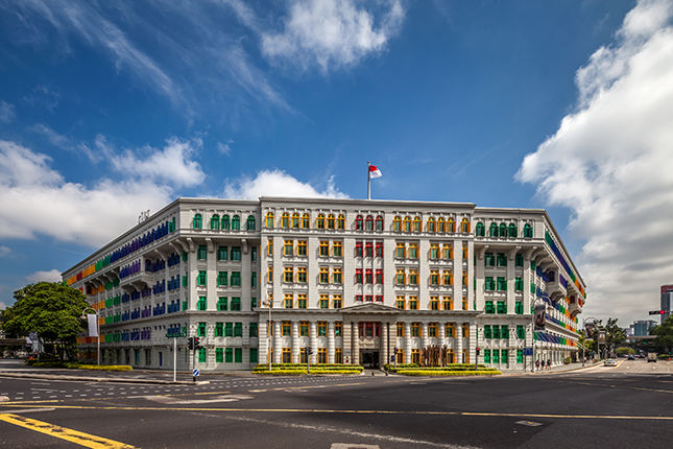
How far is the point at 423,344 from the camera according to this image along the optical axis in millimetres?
64500

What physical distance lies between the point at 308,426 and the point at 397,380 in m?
28.6

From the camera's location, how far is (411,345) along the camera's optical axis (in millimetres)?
64375

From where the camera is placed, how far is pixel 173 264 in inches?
2709

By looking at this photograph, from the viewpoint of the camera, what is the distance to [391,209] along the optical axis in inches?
2606

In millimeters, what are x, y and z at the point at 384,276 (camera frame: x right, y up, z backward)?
(6478, -6971, -65438)

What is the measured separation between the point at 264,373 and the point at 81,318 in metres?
42.5

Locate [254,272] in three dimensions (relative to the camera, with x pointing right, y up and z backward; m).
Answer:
(-11.38, -6.55, -66.94)

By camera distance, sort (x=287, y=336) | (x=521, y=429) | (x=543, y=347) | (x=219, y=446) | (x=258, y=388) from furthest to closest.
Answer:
(x=543, y=347) → (x=287, y=336) → (x=258, y=388) → (x=521, y=429) → (x=219, y=446)

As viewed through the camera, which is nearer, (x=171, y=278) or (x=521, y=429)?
(x=521, y=429)

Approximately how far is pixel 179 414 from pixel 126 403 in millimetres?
5780

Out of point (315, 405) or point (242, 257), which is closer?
point (315, 405)

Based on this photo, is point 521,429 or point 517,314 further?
point 517,314

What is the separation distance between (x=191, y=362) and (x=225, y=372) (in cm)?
556

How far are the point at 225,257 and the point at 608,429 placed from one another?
55798 mm

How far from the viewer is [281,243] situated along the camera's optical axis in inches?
2549

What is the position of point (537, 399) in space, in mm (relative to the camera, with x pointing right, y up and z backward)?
(10857, -9423, -26141)

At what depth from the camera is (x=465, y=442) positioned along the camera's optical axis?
14.2 metres

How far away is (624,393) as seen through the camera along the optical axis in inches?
1209

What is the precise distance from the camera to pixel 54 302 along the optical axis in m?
70.0

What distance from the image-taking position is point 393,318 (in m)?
64.3

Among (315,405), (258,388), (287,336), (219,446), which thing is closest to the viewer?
(219,446)

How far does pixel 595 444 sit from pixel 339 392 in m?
18.3
